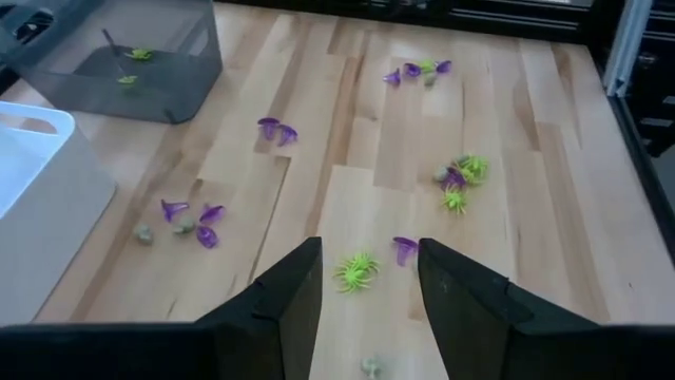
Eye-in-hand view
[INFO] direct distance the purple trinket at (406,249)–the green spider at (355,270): 5.1cm.
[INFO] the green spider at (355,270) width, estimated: 3.8cm.
